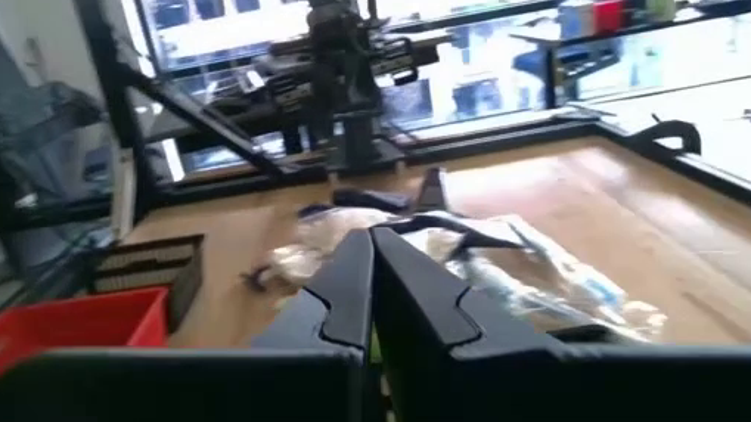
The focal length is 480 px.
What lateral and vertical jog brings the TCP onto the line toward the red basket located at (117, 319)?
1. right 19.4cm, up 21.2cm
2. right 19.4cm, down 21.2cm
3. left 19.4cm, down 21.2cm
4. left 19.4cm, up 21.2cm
3
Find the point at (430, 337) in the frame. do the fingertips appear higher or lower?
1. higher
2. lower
1
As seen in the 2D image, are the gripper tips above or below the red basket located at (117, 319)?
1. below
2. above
2
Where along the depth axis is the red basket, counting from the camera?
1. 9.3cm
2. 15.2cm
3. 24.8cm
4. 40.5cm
4
